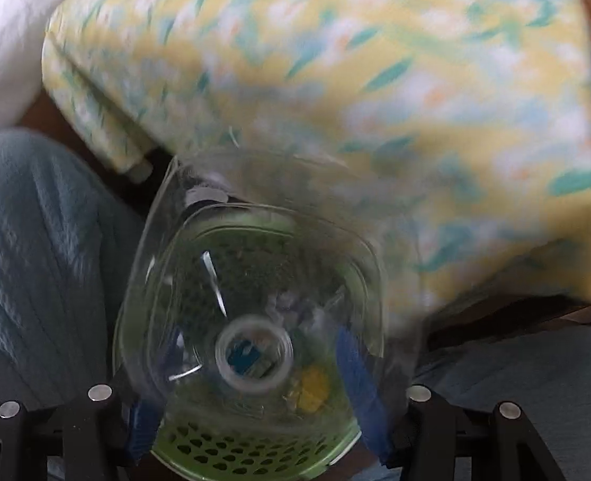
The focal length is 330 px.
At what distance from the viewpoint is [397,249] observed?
0.542 ft

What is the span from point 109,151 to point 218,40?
213 millimetres

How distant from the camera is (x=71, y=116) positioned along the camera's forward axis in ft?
0.822

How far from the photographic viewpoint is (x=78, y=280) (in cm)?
21.9

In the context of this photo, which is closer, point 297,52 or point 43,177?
point 297,52

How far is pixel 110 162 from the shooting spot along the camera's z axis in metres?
0.282

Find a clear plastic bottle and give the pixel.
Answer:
(254, 318)

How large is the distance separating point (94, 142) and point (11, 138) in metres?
0.090

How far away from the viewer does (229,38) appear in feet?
0.386

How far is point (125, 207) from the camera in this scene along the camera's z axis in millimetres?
298

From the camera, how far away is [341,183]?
15.8 cm

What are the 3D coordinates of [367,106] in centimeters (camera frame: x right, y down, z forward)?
(2.5, -4.5, 10.3)

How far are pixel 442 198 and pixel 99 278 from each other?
259 mm

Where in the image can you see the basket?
(249, 456)

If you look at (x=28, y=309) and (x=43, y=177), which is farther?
(x=43, y=177)

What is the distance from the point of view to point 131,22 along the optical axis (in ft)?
0.465

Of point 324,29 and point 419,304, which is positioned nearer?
point 324,29

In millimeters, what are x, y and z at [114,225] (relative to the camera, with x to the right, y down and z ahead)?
(-161, -14, 262)

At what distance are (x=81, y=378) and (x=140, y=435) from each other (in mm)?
218
